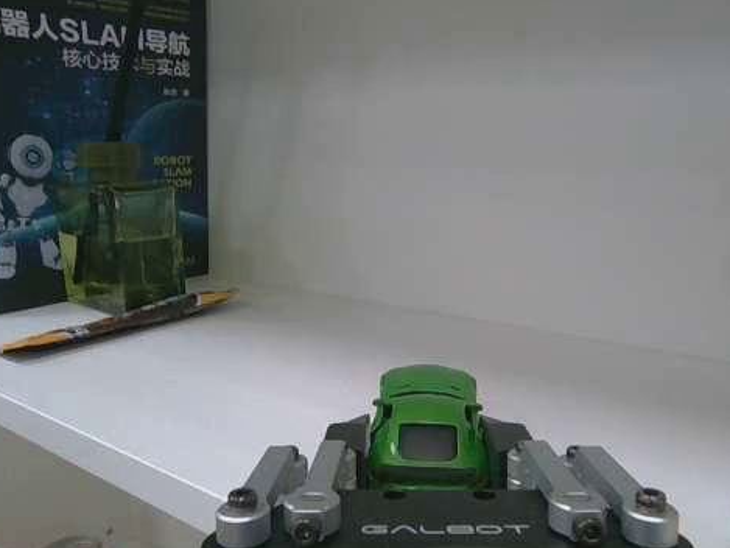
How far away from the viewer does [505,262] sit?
382mm

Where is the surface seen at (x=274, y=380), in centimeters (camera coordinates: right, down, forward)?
(-4.5, 5.4, 30.6)

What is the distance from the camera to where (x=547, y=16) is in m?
0.339

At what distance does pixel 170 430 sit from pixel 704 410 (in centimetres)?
23.0

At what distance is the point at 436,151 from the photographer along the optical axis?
0.398m

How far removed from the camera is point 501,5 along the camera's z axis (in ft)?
1.162

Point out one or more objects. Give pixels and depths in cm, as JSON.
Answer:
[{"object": "green toy car", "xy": [428, 427], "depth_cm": 19.2}]

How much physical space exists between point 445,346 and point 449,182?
0.364 ft

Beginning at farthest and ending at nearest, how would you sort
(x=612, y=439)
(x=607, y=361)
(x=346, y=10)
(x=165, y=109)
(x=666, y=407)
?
(x=165, y=109) → (x=346, y=10) → (x=607, y=361) → (x=666, y=407) → (x=612, y=439)

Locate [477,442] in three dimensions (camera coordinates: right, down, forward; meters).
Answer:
(0.036, 0.054, 0.189)

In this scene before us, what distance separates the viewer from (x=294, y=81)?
1.514ft

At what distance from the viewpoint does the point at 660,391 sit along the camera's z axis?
28.1 centimetres

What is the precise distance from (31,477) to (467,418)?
0.590m

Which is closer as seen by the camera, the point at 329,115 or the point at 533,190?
the point at 533,190

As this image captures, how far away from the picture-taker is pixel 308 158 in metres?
0.466

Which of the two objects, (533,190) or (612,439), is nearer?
(612,439)

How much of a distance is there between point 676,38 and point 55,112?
1.312 feet

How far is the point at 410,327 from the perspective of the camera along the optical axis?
0.388 metres
